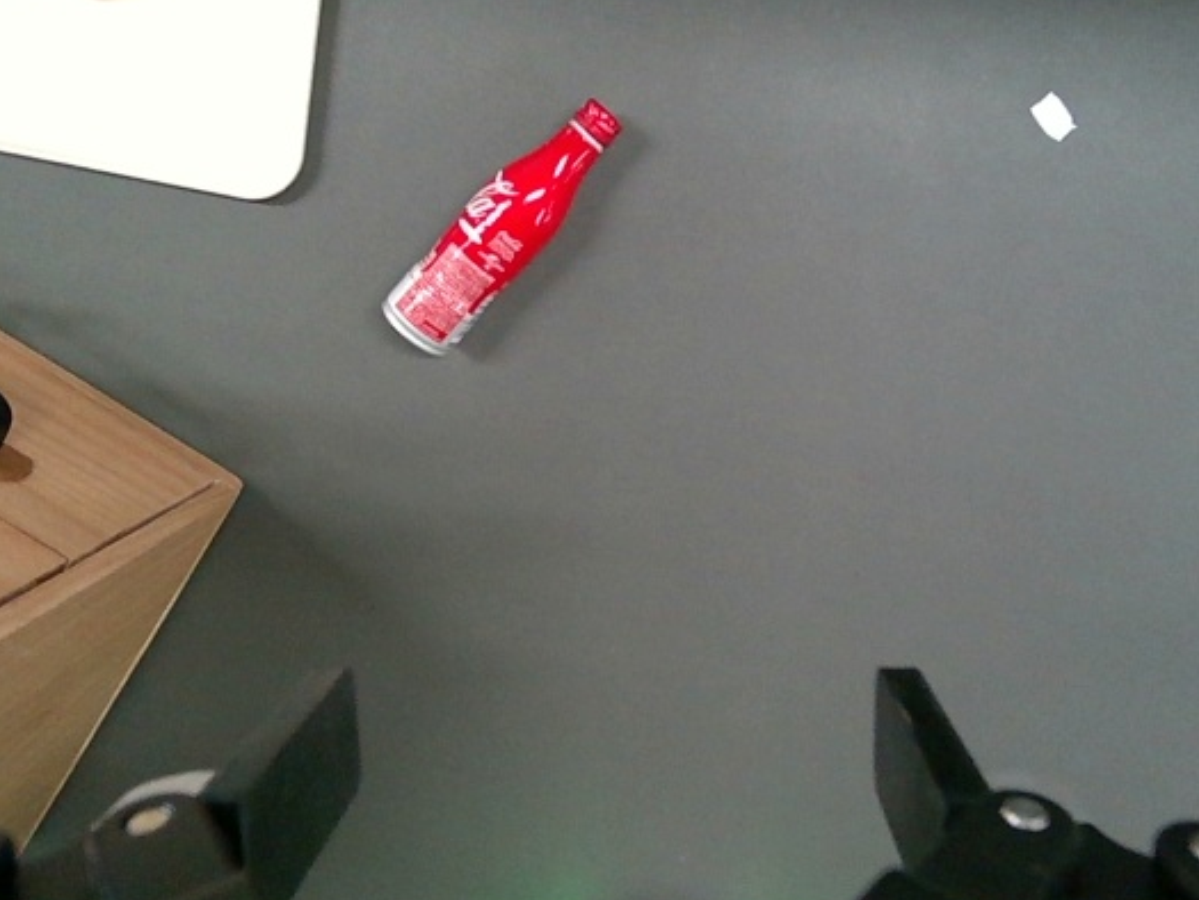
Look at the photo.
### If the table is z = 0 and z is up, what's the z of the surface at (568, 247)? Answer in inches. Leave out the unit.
0.0

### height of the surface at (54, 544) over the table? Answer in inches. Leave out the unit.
6.4

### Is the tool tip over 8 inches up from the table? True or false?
true

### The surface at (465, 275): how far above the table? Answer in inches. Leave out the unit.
2.0

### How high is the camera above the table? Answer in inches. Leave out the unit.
23.3

